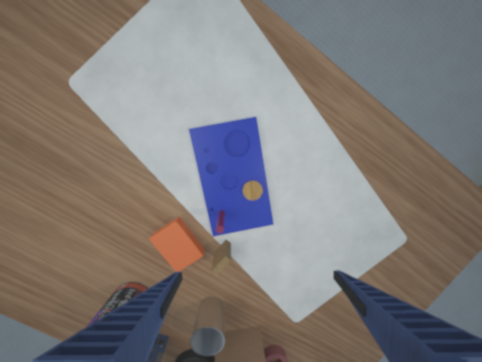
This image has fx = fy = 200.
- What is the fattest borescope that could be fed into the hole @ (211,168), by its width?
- 19mm.
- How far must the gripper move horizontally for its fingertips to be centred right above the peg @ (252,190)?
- 22mm.
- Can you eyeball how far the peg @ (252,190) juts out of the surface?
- 7mm.
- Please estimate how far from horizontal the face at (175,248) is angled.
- 0°.
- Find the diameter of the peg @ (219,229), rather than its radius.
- 11mm.
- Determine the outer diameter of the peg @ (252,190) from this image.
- 34mm.
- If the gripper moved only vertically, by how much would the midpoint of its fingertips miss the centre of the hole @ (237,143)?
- 86mm.
